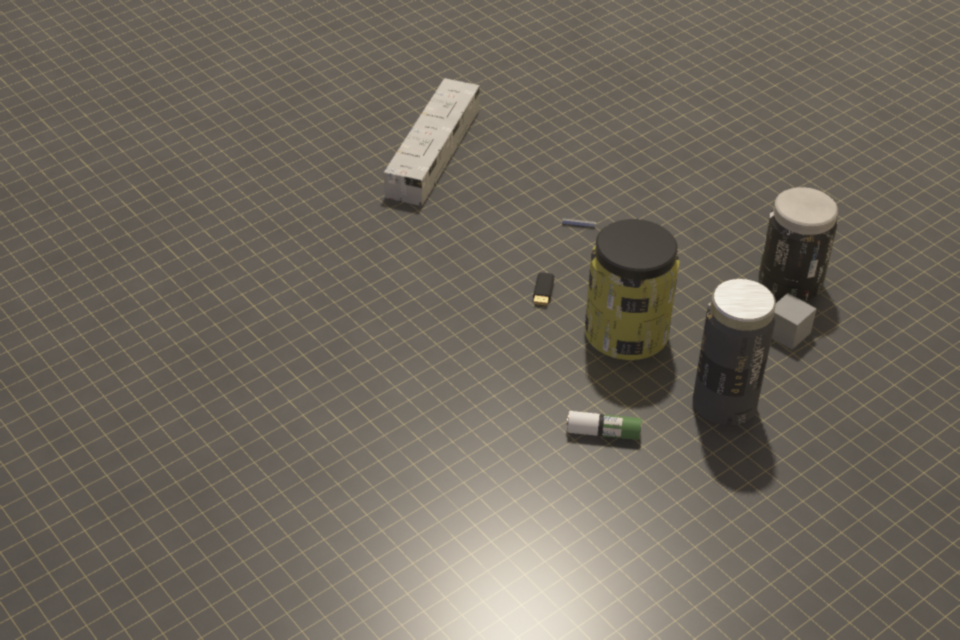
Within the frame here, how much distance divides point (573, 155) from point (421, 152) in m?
0.19

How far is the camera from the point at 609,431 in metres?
1.40

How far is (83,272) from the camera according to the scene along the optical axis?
1.58 m

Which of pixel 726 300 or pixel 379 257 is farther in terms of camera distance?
pixel 379 257

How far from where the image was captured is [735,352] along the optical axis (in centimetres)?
135.0

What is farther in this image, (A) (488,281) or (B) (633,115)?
(B) (633,115)

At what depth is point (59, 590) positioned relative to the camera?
4.153 feet

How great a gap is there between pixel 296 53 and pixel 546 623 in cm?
94.1

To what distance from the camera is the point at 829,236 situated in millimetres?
1502

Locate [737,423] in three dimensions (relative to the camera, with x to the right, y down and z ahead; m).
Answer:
(0.250, 0.101, 1.416)

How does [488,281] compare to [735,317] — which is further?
[488,281]

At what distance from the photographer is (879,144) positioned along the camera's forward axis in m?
1.77

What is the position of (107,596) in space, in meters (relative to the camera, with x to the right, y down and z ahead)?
(-0.323, 0.240, 1.262)

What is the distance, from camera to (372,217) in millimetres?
1654

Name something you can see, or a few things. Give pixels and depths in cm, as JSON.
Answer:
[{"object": "block", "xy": [792, 321], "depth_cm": 148.5}]

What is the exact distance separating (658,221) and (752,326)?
1.146 ft

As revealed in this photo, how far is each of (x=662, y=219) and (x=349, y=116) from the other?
41.8cm

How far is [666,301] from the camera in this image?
144.5cm
